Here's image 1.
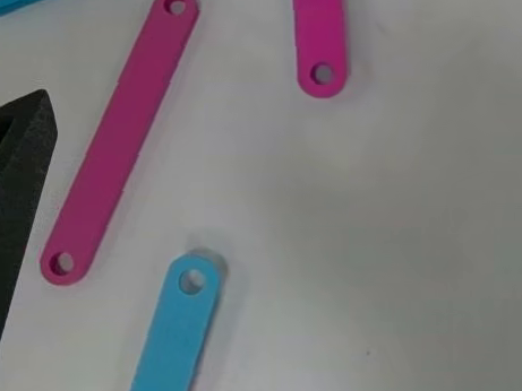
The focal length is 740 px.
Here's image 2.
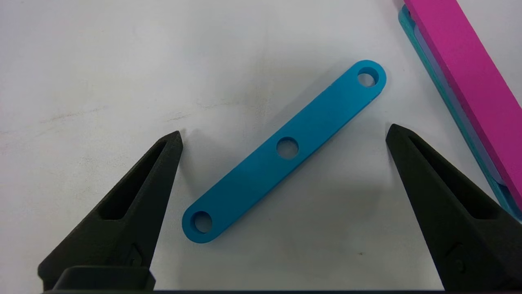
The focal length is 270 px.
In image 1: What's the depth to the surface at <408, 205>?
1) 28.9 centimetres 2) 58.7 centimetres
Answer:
1)
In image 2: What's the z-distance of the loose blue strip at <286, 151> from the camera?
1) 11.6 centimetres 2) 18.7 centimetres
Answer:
1)
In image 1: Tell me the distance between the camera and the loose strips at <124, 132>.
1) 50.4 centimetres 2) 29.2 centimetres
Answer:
2)
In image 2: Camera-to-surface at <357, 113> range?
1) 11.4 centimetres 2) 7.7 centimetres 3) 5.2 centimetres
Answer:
1)
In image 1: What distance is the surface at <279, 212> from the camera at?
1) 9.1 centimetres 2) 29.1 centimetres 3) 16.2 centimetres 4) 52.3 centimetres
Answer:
2)
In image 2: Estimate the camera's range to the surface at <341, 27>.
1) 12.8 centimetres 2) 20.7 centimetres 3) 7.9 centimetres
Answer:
1)
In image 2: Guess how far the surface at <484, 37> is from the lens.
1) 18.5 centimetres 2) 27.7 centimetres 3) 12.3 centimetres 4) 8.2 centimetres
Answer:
3)
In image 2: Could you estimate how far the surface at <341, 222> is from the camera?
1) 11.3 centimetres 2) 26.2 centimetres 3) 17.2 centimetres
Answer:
1)
